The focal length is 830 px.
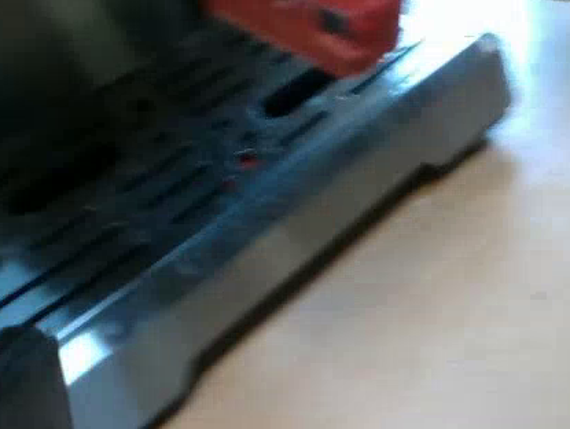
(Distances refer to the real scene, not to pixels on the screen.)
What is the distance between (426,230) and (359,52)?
23.4cm

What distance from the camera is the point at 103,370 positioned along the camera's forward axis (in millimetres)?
288

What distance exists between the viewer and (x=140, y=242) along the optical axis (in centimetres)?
32.3

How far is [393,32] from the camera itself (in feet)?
0.559

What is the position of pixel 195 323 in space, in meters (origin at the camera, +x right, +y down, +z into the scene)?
(-0.033, 0.041, 0.315)

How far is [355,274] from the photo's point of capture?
1.226 feet

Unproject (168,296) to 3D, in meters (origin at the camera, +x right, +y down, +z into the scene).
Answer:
(-0.042, 0.030, 0.306)

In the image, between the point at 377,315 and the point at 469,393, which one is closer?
the point at 469,393

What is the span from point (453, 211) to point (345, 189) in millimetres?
69

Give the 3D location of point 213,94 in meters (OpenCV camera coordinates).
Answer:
(-0.034, -0.057, 0.393)

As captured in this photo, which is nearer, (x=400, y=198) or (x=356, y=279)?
(x=356, y=279)

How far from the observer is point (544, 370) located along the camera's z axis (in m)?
0.326

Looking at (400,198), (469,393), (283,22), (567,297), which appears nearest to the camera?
(283,22)

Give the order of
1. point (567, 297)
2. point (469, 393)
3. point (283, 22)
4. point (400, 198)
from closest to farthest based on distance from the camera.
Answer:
point (283, 22) → point (469, 393) → point (567, 297) → point (400, 198)

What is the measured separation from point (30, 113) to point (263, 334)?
144 mm

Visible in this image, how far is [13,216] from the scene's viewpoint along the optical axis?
33.8 cm

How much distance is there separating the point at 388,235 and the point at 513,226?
0.059 metres

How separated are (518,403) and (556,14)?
0.301m

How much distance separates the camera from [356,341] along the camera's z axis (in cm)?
34.6

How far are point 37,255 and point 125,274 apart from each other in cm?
3.7

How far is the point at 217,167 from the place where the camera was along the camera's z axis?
0.351 m

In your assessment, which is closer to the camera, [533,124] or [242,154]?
[242,154]

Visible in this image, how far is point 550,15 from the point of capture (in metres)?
0.525
